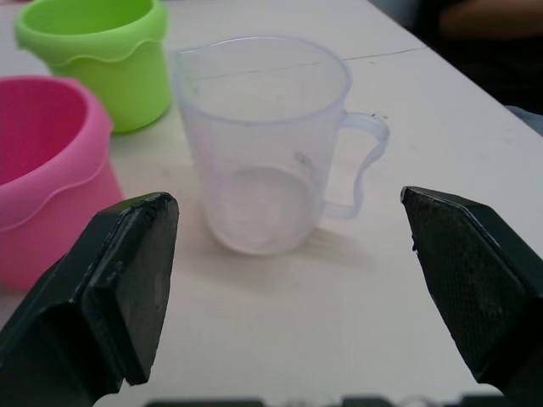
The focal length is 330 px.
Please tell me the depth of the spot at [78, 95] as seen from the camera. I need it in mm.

204 millimeters

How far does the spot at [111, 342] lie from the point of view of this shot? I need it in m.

0.060 meters

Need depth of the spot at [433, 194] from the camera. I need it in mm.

86 millimeters

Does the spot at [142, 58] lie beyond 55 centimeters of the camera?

no

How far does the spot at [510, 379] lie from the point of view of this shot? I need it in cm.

6.1 centimeters

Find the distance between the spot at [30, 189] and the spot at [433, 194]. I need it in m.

0.161 meters

